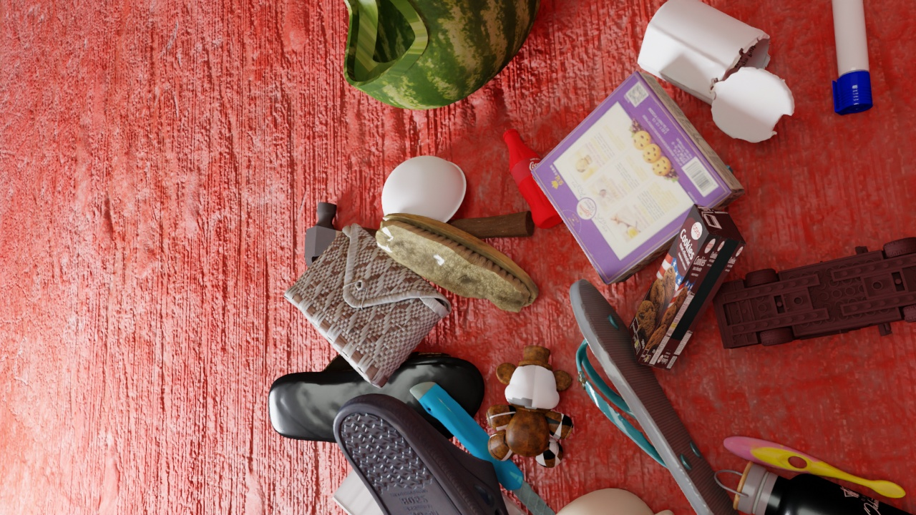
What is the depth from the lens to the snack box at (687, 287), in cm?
57.5
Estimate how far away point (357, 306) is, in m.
0.727
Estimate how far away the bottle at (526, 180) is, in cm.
71.3
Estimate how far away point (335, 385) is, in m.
0.729
